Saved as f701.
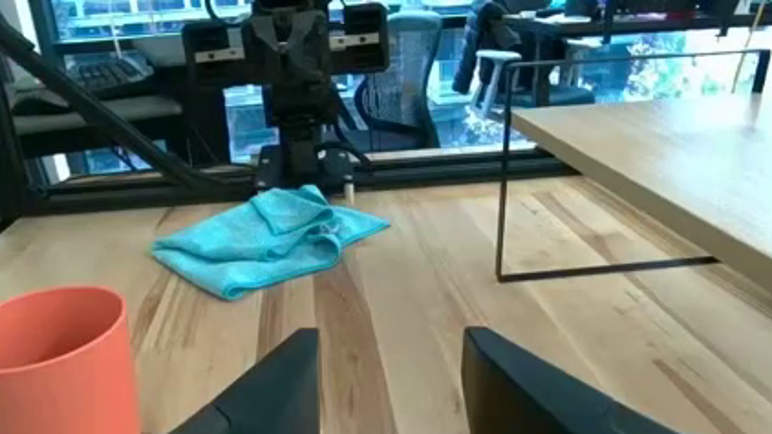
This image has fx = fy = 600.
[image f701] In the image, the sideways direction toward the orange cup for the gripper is left.
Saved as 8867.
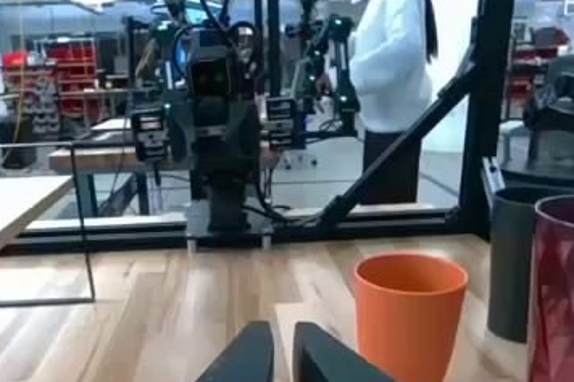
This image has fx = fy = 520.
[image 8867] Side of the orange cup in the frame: right.
